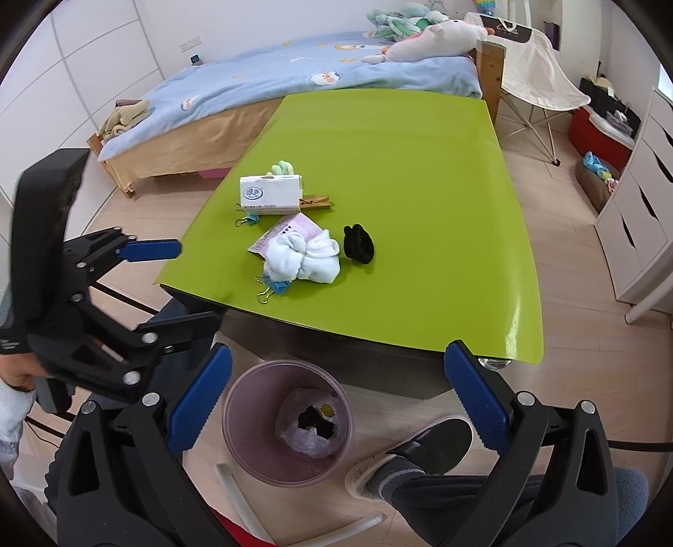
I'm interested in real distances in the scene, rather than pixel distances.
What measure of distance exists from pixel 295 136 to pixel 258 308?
329 mm

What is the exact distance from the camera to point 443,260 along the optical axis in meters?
0.24

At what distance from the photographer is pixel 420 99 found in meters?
0.45

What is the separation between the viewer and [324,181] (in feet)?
1.06

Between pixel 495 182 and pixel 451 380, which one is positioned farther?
pixel 495 182

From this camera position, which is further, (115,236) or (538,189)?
(538,189)

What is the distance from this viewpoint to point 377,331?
8.27 inches

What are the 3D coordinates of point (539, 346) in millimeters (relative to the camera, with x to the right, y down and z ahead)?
(188, 68, 178)

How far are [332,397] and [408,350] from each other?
0.36 metres

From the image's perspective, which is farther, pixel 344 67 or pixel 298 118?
pixel 344 67

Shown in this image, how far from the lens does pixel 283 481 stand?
11.20 inches

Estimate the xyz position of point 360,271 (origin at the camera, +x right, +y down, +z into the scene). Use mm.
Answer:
(22, -1, 244)

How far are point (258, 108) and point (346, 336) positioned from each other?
0.73 metres

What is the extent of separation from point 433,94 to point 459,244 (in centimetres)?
44.2

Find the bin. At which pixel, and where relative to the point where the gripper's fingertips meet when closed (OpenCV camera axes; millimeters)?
[290,421], offset (-100, 285, 360)

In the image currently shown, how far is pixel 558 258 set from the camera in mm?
602

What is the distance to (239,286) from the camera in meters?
0.26

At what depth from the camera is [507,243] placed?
0.783 feet

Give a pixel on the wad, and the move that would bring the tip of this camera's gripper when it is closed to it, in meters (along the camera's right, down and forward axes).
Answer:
[303, 257], offset (-0.029, -0.050, 0.090)

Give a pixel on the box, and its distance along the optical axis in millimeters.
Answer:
(271,195), 259 millimeters
